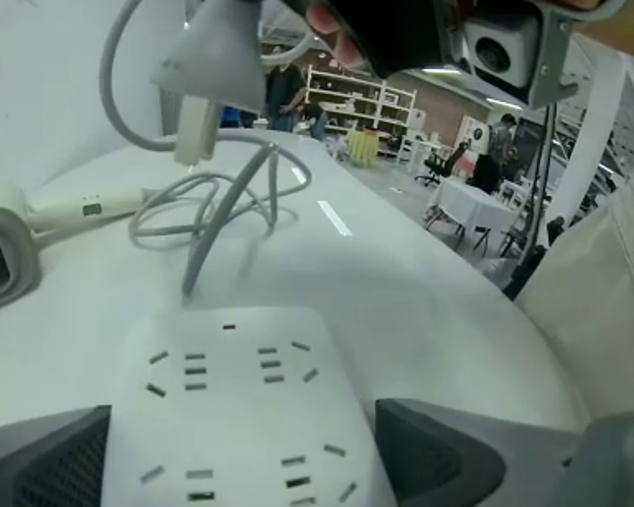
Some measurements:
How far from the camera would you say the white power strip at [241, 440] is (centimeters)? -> It's 6.2cm away.
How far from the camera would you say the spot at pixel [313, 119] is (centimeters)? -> It's 452.1cm away.
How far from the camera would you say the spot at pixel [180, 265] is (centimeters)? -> It's 16.4cm away.
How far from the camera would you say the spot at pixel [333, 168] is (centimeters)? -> It's 50.0cm away.
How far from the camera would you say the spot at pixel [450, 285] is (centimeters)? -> It's 22.3cm away.
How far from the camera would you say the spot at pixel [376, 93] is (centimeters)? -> It's 533.7cm away.
